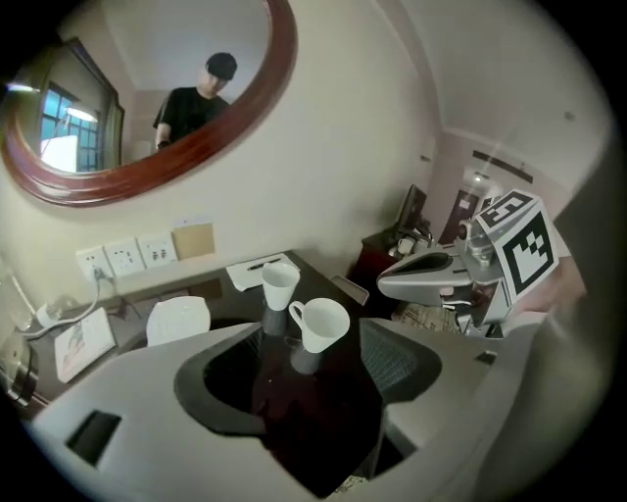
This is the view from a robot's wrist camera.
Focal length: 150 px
Q: Which sits further from the lens, pixel x=219, y=187 or pixel x=367, y=191?
A: pixel x=367, y=191
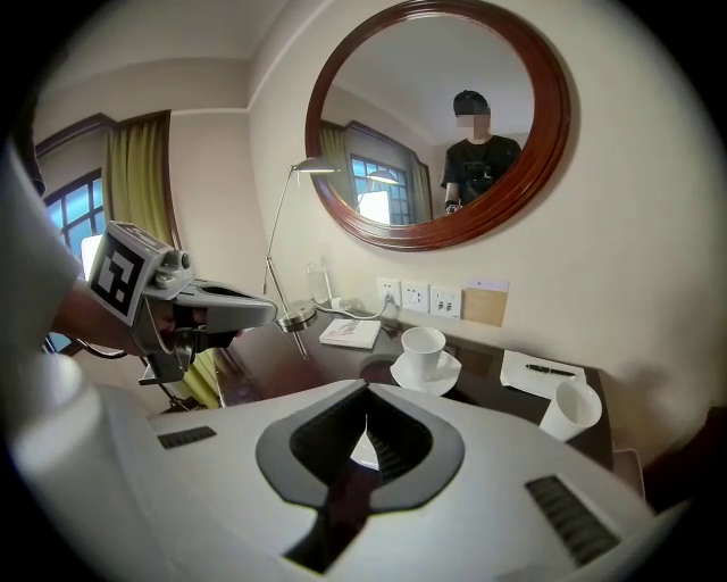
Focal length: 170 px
Q: Which sits further from the lens, pixel x=493, y=271 or pixel x=336, y=244?
A: pixel x=336, y=244
